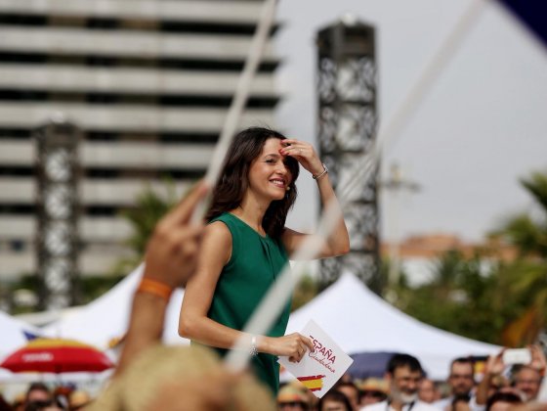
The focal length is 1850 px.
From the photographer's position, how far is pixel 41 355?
703 inches

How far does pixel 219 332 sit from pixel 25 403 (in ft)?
34.2

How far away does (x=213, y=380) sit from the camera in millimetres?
2396

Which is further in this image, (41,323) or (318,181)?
(41,323)

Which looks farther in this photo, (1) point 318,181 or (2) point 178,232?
(1) point 318,181

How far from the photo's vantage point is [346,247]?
6087mm

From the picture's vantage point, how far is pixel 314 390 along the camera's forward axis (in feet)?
20.7

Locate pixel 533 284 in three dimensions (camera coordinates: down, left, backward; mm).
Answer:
(1440, -4766, -33986)

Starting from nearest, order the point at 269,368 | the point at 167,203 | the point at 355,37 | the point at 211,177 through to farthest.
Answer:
the point at 211,177
the point at 269,368
the point at 355,37
the point at 167,203

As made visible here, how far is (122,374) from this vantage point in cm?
276

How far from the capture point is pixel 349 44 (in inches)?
1250

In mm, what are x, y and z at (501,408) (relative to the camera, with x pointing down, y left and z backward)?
(1158, -1303, -10605)

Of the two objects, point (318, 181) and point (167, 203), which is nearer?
point (318, 181)

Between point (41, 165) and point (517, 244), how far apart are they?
15.3 meters

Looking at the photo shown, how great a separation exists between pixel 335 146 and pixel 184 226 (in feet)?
94.7

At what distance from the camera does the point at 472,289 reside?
5099 centimetres

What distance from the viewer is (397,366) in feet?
38.8

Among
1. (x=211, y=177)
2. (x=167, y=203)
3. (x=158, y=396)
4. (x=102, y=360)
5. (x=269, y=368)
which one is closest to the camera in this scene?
(x=158, y=396)

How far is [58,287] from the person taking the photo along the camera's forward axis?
162 ft

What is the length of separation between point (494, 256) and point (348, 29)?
20.1m

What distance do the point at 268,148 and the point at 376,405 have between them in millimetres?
6134

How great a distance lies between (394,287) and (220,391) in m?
74.6

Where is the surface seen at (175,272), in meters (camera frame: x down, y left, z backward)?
(0.10, 0.15, -2.84)
